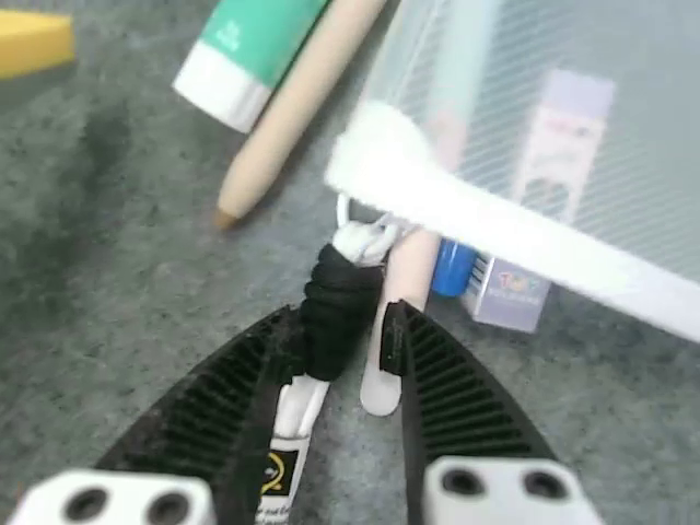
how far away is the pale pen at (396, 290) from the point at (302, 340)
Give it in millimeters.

About 28 millimeters.

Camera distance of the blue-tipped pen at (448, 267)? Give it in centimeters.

Estimated at 12.9 centimeters.

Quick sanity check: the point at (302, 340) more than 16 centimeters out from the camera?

no

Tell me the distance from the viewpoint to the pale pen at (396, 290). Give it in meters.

Its depth is about 0.130 meters.

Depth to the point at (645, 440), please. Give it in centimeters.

Approximately 14.3 centimeters.

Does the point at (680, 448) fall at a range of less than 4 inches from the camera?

no

